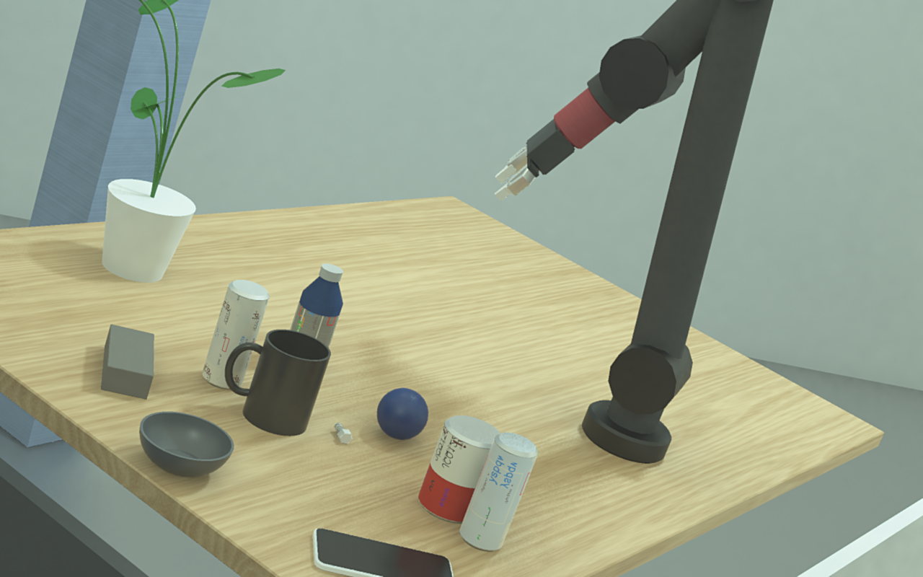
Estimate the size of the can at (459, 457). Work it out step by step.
Physical size ≈ 12.5 cm
Edge pixels: (435, 516), (476, 418)
Apparent size = √((476 − 435)² + (516 − 418)²) = 106 px
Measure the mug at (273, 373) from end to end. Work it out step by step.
Physical size ≈ 12.7 cm
Edge pixels: (256, 425), (288, 330)
Apparent size = √((288 − 256)² + (425 − 330)²) = 100 px
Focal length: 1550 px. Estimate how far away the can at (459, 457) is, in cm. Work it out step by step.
Depth = focal length × physical size / apparent size = 1550 × 12.5 / 106 = 182.8 cm
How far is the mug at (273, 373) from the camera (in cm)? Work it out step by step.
Depth = focal length × physical size / apparent size = 1550 × 12.7 / 100 = 196.8 cm
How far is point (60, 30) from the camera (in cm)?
420.1
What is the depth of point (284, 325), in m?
2.22
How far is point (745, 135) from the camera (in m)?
5.02
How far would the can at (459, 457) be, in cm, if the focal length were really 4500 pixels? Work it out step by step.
Depth = focal length × physical size / apparent size = 4500 × 12.5 / 106 = 530.7 cm
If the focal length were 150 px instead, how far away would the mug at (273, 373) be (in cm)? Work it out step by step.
Depth = focal length × physical size / apparent size = 150 × 12.7 / 100 = 19.1 cm
